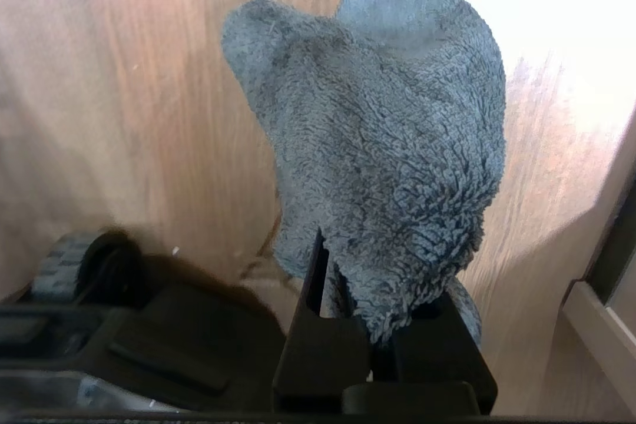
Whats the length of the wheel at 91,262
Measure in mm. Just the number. 125
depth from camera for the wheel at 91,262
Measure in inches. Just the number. 17.7
